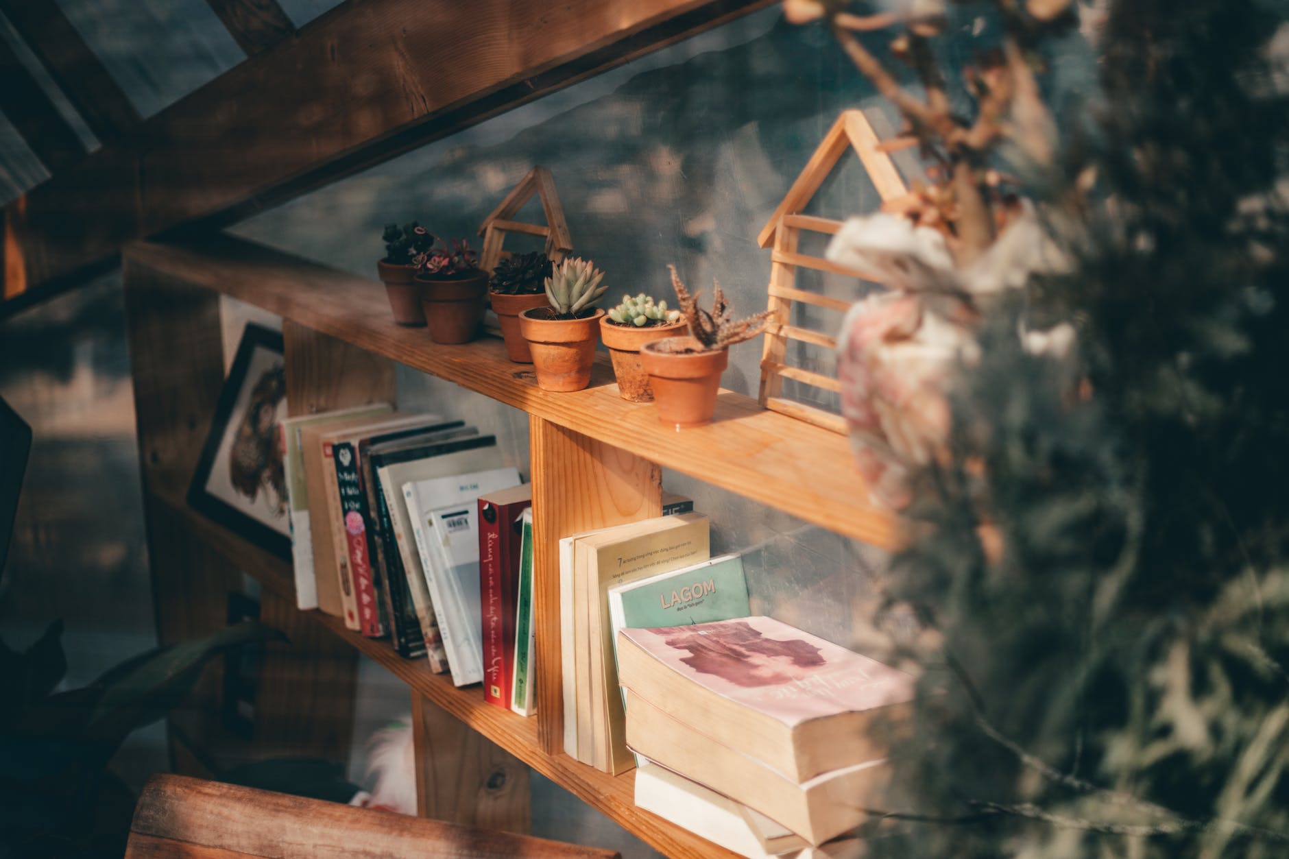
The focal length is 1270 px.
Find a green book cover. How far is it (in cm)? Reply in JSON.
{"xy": [681, 598], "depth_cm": 100.6}
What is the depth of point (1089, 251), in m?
0.617
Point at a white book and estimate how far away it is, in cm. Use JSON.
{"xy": [405, 532], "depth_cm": 118.0}
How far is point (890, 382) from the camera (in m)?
0.688
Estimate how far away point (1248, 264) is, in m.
0.621
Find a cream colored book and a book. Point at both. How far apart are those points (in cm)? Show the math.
Cream colored book: at (755, 778), depth ≈ 85.2 cm
Book: at (764, 692), depth ≈ 87.3 cm
Difference across the image ≈ 5.4 cm
Depth difference = 87.3 - 85.2 = 2.1 cm
Straight-line distance = √(difference across the image² + depth difference²) = √(5.4² + 2.1²) = 5.8 cm
